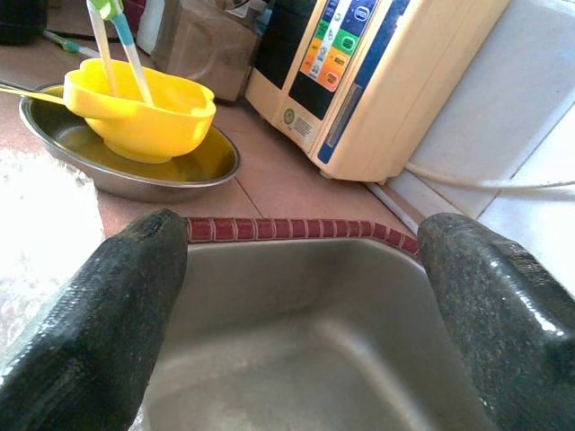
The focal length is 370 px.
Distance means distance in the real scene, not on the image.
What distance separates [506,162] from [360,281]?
0.212 m

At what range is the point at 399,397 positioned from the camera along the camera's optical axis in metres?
0.389

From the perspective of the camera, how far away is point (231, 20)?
1.452 feet

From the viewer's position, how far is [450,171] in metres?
0.455

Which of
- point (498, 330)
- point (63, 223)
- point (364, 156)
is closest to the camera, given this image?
point (498, 330)

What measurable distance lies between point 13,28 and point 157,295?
445 mm

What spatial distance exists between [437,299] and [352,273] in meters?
0.318

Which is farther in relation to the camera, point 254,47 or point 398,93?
point 254,47

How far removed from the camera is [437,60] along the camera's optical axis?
369 mm

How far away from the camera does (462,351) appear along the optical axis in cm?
7.9

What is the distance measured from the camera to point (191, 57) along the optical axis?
45.3 cm

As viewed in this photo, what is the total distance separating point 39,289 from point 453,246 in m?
0.152

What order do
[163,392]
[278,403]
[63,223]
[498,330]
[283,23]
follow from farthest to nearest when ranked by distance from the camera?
[283,23]
[278,403]
[163,392]
[63,223]
[498,330]

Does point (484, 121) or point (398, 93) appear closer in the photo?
point (398, 93)

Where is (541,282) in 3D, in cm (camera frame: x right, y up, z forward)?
(4.4, -1.3, 6.3)

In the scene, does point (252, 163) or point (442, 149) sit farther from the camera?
point (442, 149)

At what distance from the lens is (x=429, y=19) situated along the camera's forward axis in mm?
329

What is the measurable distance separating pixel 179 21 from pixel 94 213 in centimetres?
33.4

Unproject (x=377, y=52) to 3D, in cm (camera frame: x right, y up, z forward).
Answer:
(8.5, 15.1, 34.6)

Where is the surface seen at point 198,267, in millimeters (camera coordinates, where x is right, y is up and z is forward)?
(-71, -45, 285)

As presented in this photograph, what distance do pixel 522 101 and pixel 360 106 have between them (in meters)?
0.189

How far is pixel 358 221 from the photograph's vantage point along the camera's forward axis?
0.390m

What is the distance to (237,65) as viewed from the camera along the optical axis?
481mm
